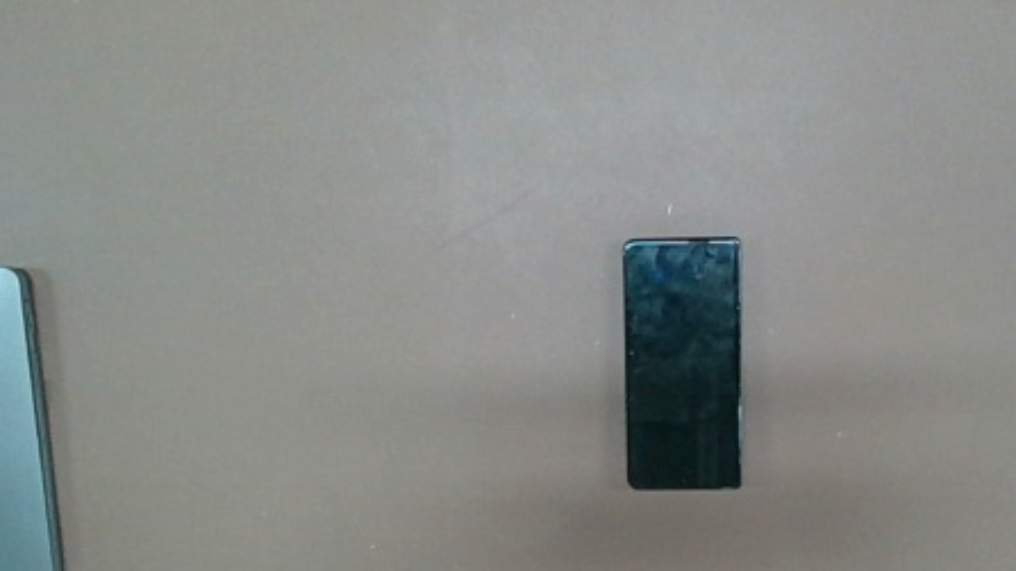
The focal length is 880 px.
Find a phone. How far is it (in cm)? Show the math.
Pixel: (683, 280)
Edge pixels: (681, 240), (681, 487)
Apparent span = 487 - 240 = 247 px
Actual span ~ 15.4 cm
Distance = focal length * actual span / apparent span = 880 * 15.4 / 247 = 54.9 cm
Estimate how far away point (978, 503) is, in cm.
56.2
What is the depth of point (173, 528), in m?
0.57
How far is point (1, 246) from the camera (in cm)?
55.3
